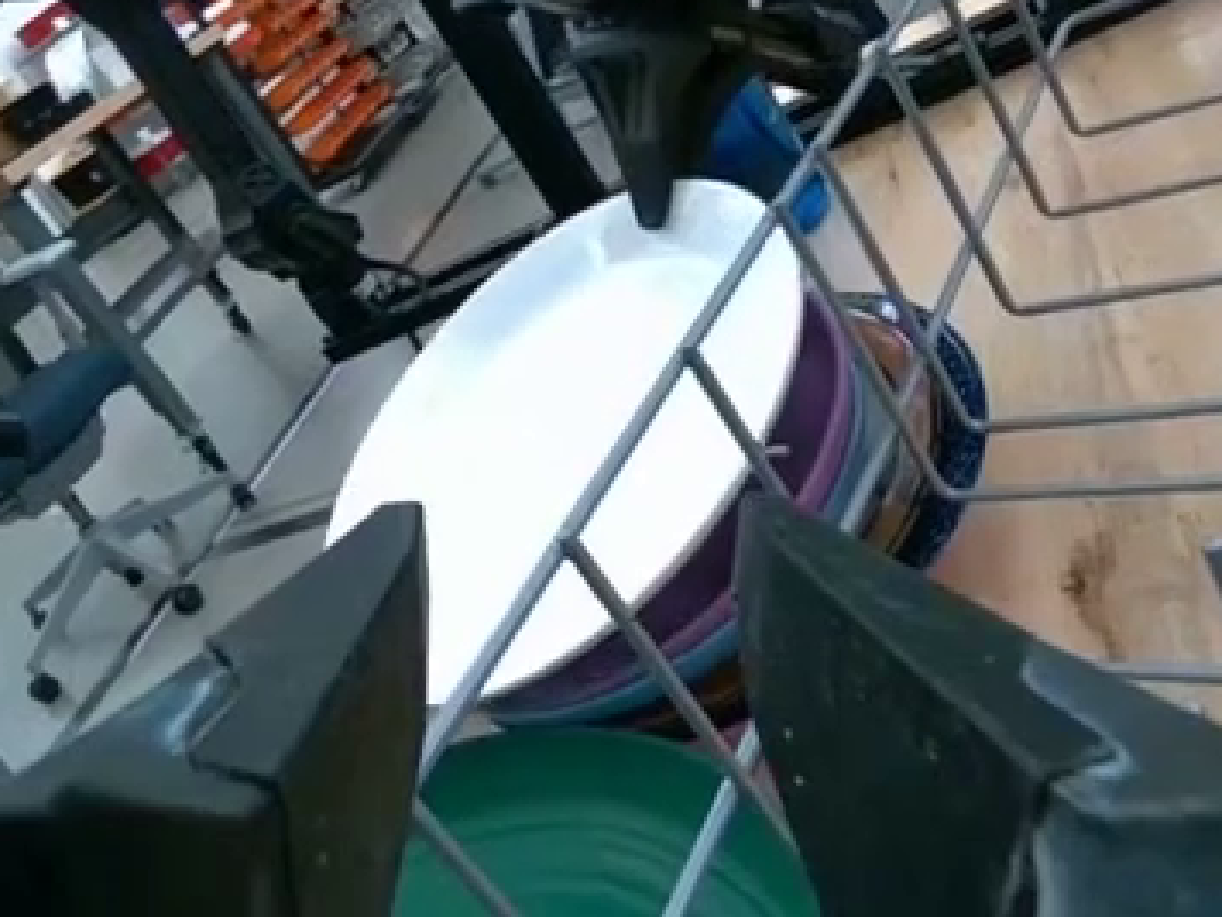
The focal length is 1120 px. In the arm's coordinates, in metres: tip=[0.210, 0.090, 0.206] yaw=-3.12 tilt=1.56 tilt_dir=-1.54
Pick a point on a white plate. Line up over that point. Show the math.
White plate: at (509, 345)
Spot straight below the gripper: below the picture
Offset right in the picture ≈ -0.062 m
Offset up in the picture ≈ 0.367 m
Picture right, in the arm's axes = (cos(yaw), sin(yaw)) = (cos(-3.12), sin(-3.12)) = (-1.000, -0.022)
Picture up, in the arm's axes = (-sin(yaw), cos(yaw)) = (0.022, -1.000)
Move = offset right · picture right + offset up · picture up = -0.062 · (-1.000, -0.022) + 0.367 · (0.022, -1.000) = (0.070, -0.366) m
New position = tip + move = (0.210, 0.090) + (0.070, -0.366) = (0.280, -0.276) m
Distance to move = √(0.070² + (-0.366)²) = 0.373 m
Lined up before the move (within 0.02 m)? 0.373 ≥ 0.02, so no
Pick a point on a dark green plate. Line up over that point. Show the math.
Dark green plate: at (571, 805)
Spot straight below the gripper: below the picture
Offset right in the picture ≈ -0.091 m
Offset up in the picture ≈ 0.178 m
Picture right, in the arm's axes = (cos(yaw), sin(yaw)) = (cos(-3.12), sin(-3.12)) = (-1.000, -0.022)
Picture up, in the arm's axes = (-sin(yaw), cos(yaw)) = (0.022, -1.000)
Move = offset right · picture right + offset up · picture up = -0.091 · (-1.000, -0.022) + 0.178 · (0.022, -1.000) = (0.095, -0.176) m
New position = tip + move = (0.210, 0.090) + (0.095, -0.176) = (0.305, -0.086) m
Distance to move = √(0.095² + (-0.176)²) = 0.200 m
Lined up before the move (within 0.02 m)? 0.200 ≥ 0.02, so no
